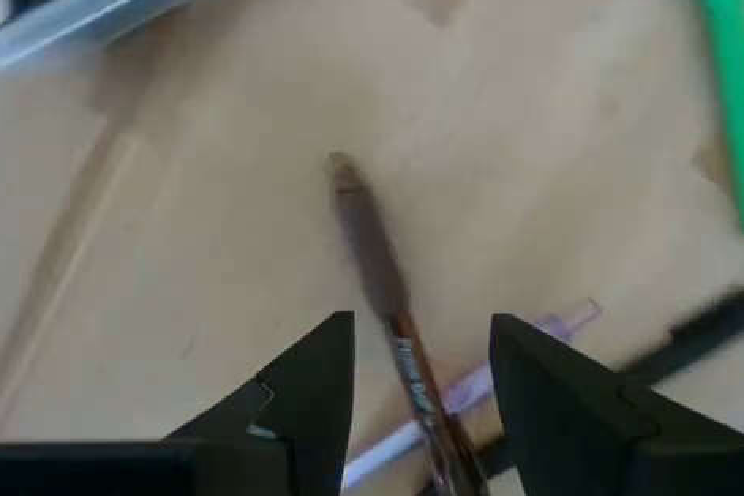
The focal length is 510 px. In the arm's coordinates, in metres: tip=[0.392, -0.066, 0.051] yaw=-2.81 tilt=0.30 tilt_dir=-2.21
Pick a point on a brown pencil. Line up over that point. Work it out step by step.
Brown pencil: pixel (376, 264)
Going straight down, the gripper lands at: (376, 284)
Error right in the image ≈ 0.000 m
Error up in the image ≈ 0.005 m
Image right, in the arm's axes = (cos(yaw), sin(yaw)) = (cos(-2.81), sin(-2.81)) = (-0.946, -0.326)
Image up, in the arm's axes = (-sin(yaw), cos(yaw)) = (0.326, -0.946)
Move = error right · image right + error up · image up = 0.000 · (-0.946, -0.326) + 0.005 · (0.326, -0.946) = (0.002, -0.005) m
Goal = tip + move = (0.392, -0.066) + (0.002, -0.005) = (0.394, -0.071) m
Distance to move = √(0.002² + (-0.005)²) = 0.005 m
Lined up before moving (within 0.02 m)? 0.005 < 0.02, so yes
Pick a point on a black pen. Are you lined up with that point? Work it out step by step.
Black pen: pixel (689, 348)
Going straight down, the gripper lands at: (376, 284)
Error right in the image ≈ 0.113 m
Error up in the image ≈ -0.031 m
Image right, in the arm's axes = (cos(yaw), sin(yaw)) = (cos(-2.81), sin(-2.81)) = (-0.946, -0.326)
Image up, in the arm's axes = (-sin(yaw), cos(yaw)) = (0.326, -0.946)
Move = error right · image right + error up · image up = 0.113 · (-0.946, -0.326) + (-0.031) · (0.326, -0.946) = (-0.117, -0.008) m
Goal = tip + move = (0.392, -0.066) + (-0.117, -0.008) = (0.275, -0.074) m
Distance to move = √((-0.117)² + (-0.008)²) = 0.117 m
Lined up (within 0.02 m)? 0.117 ≥ 0.02, so no
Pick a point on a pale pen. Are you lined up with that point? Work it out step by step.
Pale pen: pixel (473, 389)
Going straight down, the gripper lands at: (376, 284)
Error right in the image ≈ 0.034 m
Error up in the image ≈ -0.039 m
Image right, in the arm's axes = (cos(yaw), sin(yaw)) = (cos(-2.81), sin(-2.81)) = (-0.946, -0.326)
Image up, in the arm's axes = (-sin(yaw), cos(yaw)) = (0.326, -0.946)
Move = error right · image right + error up · image up = 0.034 · (-0.946, -0.326) + (-0.039) · (0.326, -0.946) = (-0.045, 0.026) m
Goal = tip + move = (0.392, -0.066) + (-0.045, 0.026) = (0.347, -0.040) m
Distance to move = √((-0.045)² + 0.026²) = 0.052 m
Lined up (within 0.02 m)? 0.052 ≥ 0.02, so no
